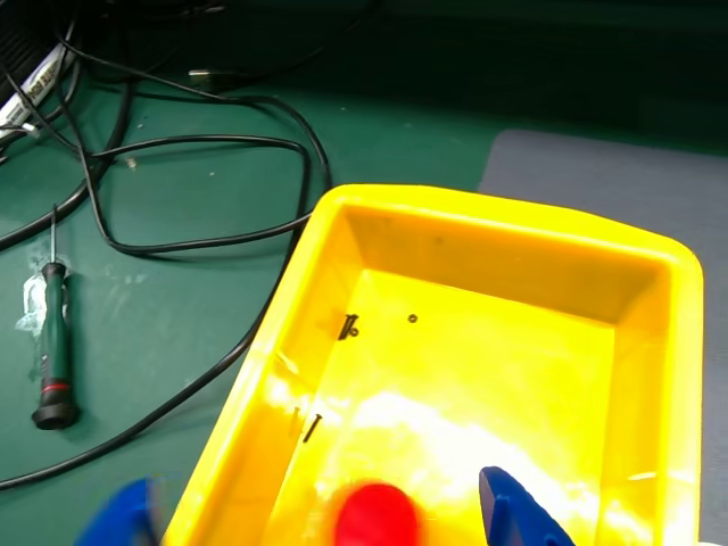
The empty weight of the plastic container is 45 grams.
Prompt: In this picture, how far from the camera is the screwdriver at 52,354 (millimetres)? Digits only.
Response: 239

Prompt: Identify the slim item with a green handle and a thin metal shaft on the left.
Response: It is a small screwdriver.

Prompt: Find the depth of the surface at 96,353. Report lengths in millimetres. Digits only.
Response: 246

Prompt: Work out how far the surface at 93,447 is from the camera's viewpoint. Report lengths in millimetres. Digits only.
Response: 216

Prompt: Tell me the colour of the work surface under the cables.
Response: Dark green

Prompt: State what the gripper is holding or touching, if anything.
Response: Unclear; the gripper's grip isn't clearly visible

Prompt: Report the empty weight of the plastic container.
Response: The plastic container weighs 45 grams when empty.

